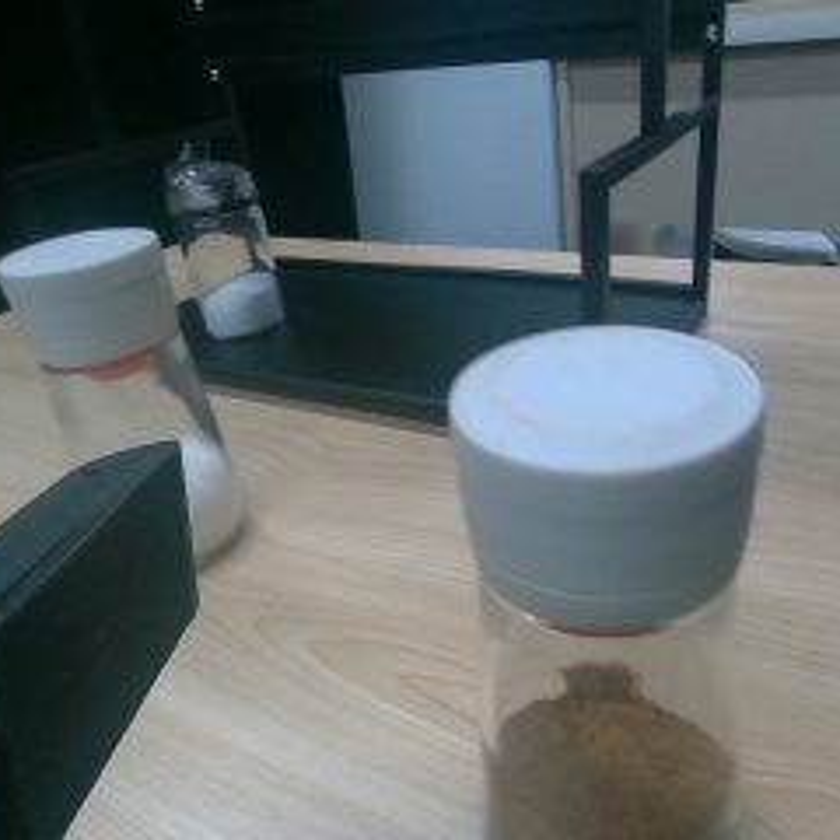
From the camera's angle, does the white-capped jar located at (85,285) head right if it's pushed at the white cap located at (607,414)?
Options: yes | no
yes
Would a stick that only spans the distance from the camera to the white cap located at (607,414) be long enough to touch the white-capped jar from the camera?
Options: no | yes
no
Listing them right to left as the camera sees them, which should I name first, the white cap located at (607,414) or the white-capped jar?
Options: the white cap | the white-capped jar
the white cap
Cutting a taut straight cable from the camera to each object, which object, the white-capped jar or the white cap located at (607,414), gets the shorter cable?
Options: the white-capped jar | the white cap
the white cap
